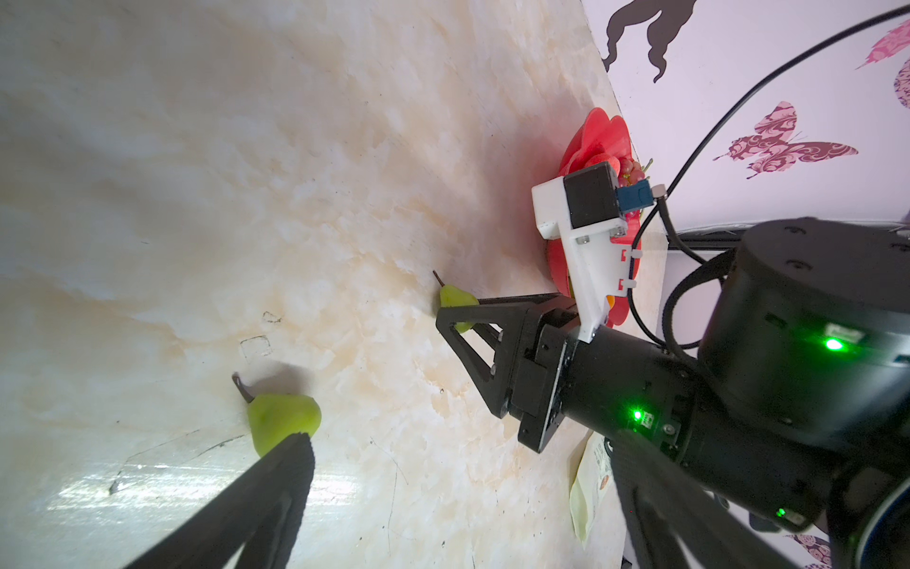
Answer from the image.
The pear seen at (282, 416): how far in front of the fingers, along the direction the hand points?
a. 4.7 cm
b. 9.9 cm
a. 4.7 cm
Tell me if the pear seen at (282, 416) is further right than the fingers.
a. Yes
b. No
b. No
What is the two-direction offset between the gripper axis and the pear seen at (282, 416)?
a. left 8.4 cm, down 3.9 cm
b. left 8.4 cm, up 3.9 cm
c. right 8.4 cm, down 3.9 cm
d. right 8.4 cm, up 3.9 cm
a. left 8.4 cm, down 3.9 cm
